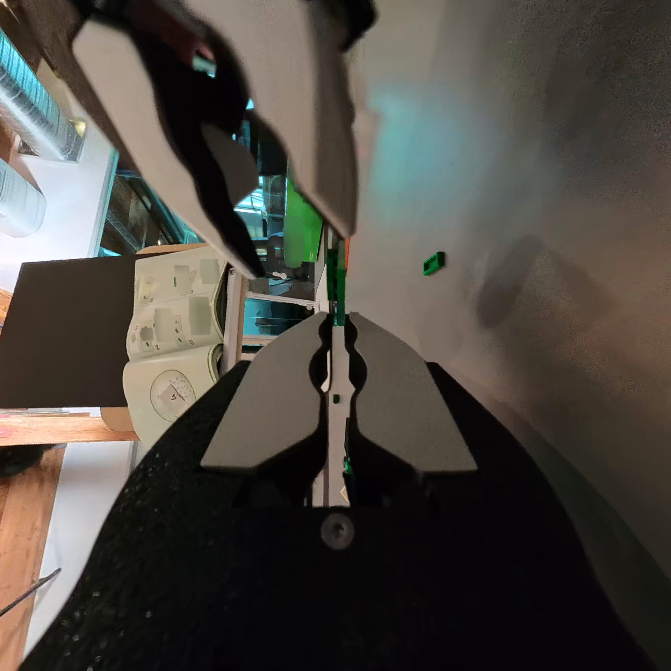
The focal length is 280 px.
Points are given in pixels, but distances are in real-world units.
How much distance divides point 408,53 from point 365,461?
27.1 centimetres

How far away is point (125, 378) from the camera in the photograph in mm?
458

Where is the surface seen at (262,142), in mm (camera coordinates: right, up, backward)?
(-582, 1544, -2247)

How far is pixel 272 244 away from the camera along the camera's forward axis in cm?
409.7

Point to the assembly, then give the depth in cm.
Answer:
[336, 276], 11.8 cm

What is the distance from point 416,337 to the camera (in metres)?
0.174

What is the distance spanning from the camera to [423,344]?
0.543 feet

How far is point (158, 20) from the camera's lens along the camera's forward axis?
0.330 ft

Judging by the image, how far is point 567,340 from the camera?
0.273 feet

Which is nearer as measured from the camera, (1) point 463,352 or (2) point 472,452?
(2) point 472,452

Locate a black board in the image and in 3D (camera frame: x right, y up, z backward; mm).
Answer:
[69,334], at (-482, 2, -510)

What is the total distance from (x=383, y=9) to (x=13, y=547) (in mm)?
4791

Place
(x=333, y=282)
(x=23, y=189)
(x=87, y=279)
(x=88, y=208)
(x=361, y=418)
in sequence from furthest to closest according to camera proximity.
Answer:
(x=88, y=208)
(x=23, y=189)
(x=87, y=279)
(x=333, y=282)
(x=361, y=418)

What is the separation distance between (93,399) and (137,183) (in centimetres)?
530.8

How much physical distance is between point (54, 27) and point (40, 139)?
12.071ft

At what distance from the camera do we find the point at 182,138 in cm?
10.0

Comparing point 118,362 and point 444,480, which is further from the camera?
point 118,362

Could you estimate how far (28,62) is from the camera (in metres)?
2.660

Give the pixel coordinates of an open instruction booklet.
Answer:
(174,326)

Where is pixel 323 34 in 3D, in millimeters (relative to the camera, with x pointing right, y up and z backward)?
(-3, 75, -70)

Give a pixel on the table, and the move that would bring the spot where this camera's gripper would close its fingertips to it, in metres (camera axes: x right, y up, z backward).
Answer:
[405,210], offset (0.049, 0.078, -0.053)

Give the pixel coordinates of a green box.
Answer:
[303, 232]
